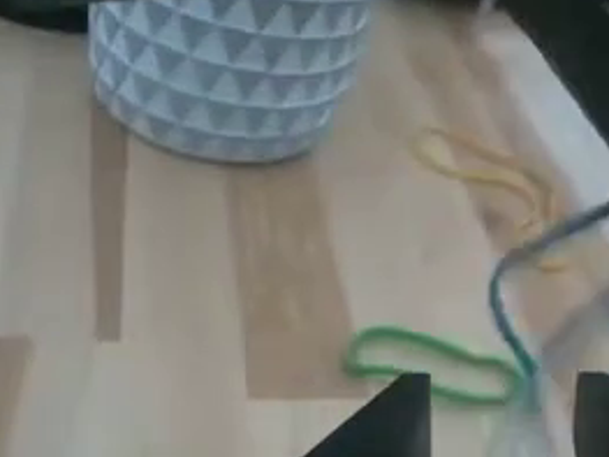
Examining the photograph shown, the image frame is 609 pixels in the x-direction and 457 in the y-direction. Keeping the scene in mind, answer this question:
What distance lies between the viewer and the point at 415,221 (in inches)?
15.04

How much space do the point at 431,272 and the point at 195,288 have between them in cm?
11.2

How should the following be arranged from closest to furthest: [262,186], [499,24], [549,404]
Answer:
[549,404] < [262,186] < [499,24]

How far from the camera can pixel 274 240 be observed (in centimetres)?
34.6

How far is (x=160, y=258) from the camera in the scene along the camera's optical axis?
321mm

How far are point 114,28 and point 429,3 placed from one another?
0.327 metres

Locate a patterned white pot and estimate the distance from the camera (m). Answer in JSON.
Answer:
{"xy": [235, 47], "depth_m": 0.336}

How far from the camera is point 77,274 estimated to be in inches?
12.01

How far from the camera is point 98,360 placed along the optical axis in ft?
0.908

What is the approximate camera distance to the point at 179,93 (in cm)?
35.3

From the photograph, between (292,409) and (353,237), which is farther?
(353,237)

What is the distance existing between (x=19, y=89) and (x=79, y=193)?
7.9 centimetres

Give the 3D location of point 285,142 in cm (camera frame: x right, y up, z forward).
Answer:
(-0.7, 4.1, 37.8)

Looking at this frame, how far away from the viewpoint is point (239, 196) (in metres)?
0.365

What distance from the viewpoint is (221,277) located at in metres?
0.321

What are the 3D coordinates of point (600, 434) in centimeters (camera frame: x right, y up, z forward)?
(3.6, -2.5, 8.6)

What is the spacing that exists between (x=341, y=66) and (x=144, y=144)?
0.101 meters

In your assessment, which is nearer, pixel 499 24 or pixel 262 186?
pixel 262 186
